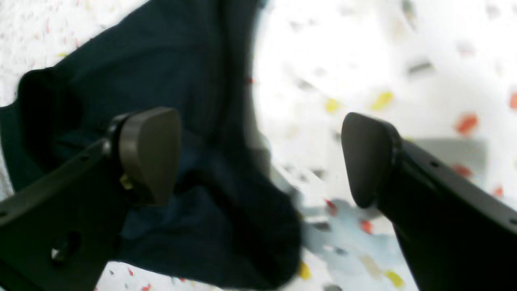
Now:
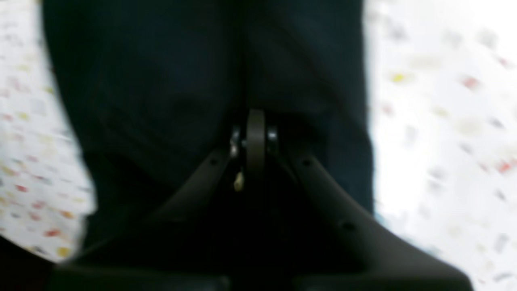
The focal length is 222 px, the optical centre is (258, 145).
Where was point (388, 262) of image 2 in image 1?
on the gripper
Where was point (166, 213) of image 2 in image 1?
on the gripper
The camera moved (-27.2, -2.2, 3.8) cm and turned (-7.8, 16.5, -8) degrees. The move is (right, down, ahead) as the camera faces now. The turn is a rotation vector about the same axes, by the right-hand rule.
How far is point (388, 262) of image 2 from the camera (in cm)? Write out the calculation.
Same point in image 1: it moves with the camera, so can't triangulate
Depth by eye ≈ 4.7 cm
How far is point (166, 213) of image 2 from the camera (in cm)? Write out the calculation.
Same point in image 1: it moves with the camera, so can't triangulate
Depth by eye ≈ 6.2 cm
